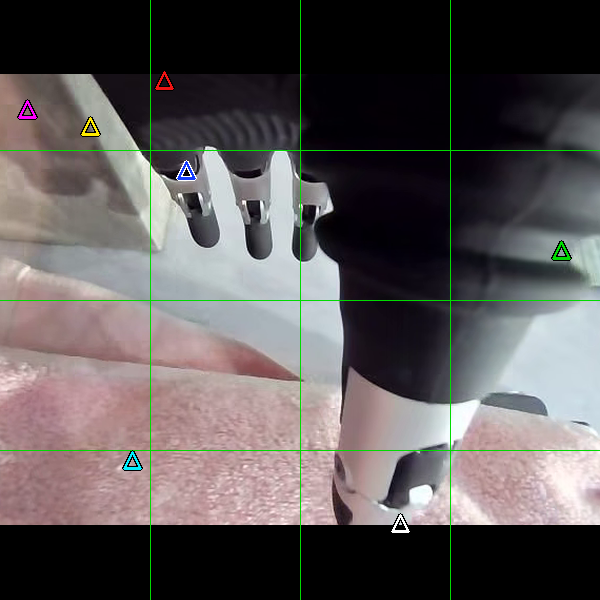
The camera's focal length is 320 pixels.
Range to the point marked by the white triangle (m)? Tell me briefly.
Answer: The point marked by the white triangle sits about 0.086 m away.
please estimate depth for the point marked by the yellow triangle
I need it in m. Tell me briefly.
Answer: I'd say 0.140 m.
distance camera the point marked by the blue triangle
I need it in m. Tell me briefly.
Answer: 0.127 m.
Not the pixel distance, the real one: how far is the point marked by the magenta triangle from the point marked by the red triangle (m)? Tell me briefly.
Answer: Best guess: 0.103 m.
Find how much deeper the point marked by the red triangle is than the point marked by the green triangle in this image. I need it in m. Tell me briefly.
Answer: The gap is 0.022 m.
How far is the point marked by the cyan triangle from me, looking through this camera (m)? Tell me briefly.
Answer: Depth: 0.138 m.
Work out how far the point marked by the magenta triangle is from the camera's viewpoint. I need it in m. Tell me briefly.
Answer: I'd say 0.131 m.
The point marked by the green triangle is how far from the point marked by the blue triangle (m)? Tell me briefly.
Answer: My estimate is 0.125 m.
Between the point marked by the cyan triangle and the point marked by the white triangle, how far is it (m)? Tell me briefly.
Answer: It's about 0.111 m.
